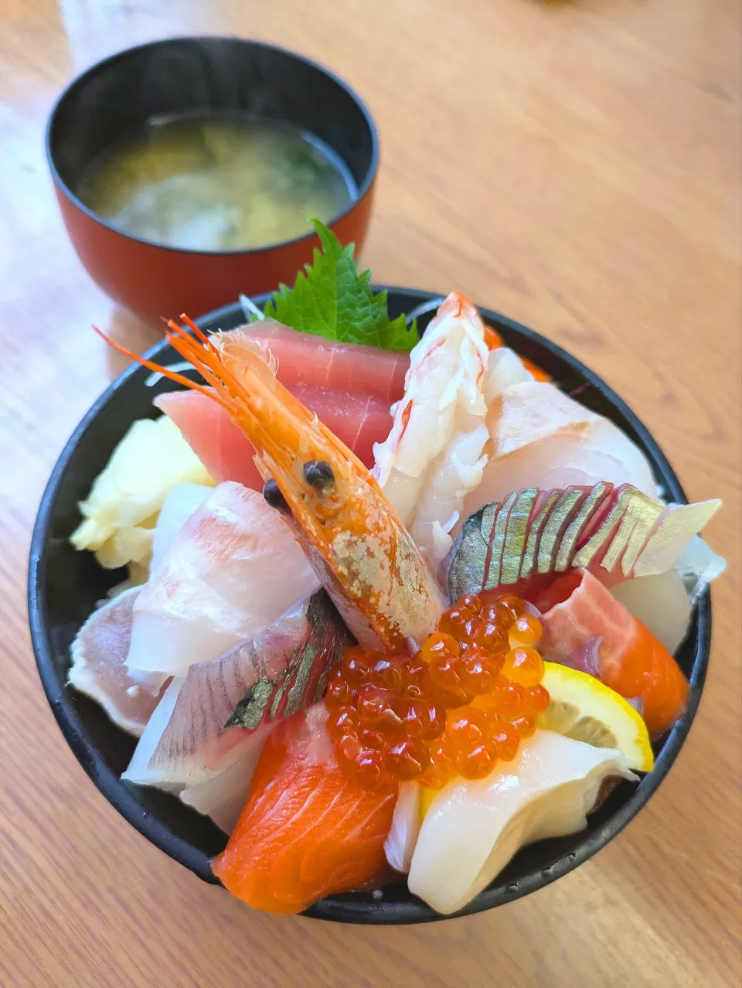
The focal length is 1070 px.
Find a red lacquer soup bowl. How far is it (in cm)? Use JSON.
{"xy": [185, 97], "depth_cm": 38.1}
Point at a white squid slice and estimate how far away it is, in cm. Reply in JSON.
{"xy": [507, 815], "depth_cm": 23.0}
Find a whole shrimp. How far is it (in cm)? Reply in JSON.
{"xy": [317, 491], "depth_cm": 21.9}
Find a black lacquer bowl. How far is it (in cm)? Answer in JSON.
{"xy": [113, 748], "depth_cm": 26.2}
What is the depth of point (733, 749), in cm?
31.5
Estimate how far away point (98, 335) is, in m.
0.389
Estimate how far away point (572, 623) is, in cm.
25.3
